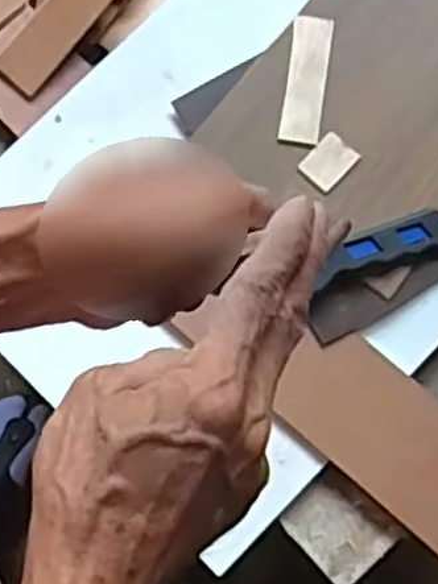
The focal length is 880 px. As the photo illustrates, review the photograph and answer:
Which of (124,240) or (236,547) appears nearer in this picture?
(124,240)

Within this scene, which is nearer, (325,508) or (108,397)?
(108,397)

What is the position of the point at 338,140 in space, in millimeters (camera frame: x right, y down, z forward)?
(90, -114, 664)

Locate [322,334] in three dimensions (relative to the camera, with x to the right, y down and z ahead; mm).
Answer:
(75, 31, 642)

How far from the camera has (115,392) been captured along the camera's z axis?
1.015ft

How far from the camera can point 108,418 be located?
0.301 m

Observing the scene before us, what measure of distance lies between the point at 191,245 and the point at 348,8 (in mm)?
399

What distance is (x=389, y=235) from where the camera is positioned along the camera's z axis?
2.103ft

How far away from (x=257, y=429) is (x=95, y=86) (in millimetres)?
440

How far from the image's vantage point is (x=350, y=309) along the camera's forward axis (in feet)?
2.110

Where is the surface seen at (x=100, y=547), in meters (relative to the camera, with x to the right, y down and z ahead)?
(-0.039, 0.084, 0.292)

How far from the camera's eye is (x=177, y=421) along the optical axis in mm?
299

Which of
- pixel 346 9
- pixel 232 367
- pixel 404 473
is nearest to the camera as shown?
pixel 232 367

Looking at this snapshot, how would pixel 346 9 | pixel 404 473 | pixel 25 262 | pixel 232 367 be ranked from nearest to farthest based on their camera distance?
1. pixel 232 367
2. pixel 25 262
3. pixel 404 473
4. pixel 346 9

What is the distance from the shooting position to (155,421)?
298mm

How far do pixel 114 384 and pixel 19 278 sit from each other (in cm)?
6.3

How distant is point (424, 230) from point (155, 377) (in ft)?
1.247

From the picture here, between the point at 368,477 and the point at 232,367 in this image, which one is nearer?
the point at 232,367

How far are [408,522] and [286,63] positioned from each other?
0.350 metres

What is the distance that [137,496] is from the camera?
0.970 feet

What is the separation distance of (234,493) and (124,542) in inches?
1.83

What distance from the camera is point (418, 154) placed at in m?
0.663

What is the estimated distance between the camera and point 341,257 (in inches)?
25.14
